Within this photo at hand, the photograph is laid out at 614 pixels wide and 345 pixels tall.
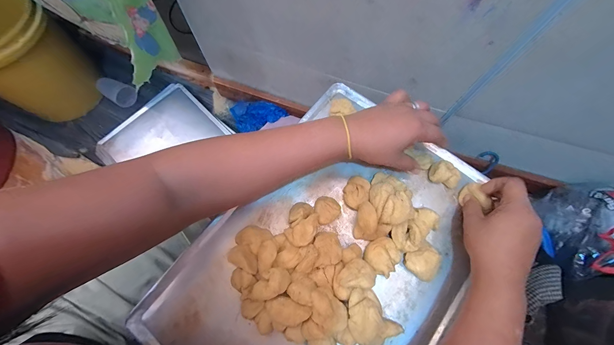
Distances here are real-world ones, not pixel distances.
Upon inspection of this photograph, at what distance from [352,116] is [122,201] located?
0.256 meters

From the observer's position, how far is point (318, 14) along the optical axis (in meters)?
0.507

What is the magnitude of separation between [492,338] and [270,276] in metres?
0.223

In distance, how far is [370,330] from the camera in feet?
0.987

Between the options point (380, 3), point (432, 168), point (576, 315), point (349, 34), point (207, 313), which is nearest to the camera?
point (207, 313)

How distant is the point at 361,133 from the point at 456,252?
8.35 inches

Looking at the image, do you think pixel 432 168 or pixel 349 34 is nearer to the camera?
pixel 432 168

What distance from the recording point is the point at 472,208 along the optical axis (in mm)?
336

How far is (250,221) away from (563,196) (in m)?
0.782

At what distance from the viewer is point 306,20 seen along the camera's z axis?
0.531 metres

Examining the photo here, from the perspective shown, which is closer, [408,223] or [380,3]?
[408,223]

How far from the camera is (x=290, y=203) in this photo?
14.98 inches

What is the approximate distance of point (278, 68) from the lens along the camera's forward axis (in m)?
0.697

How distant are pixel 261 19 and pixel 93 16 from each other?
0.407 m

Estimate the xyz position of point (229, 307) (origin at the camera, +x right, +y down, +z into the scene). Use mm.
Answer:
(-99, 173, 336)

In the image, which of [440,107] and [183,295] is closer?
[183,295]

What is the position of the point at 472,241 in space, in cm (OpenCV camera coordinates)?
(19.0, 8.0, 30.3)

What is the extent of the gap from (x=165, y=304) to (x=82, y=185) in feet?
0.648

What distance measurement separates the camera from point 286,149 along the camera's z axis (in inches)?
12.05

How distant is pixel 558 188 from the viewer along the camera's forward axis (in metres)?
0.681

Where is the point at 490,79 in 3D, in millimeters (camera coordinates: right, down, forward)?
(339, -173, 487)

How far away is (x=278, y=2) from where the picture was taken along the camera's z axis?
51.5 cm

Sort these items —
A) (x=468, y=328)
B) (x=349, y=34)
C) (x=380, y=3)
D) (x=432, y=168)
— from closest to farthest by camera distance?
(x=468, y=328) → (x=432, y=168) → (x=380, y=3) → (x=349, y=34)
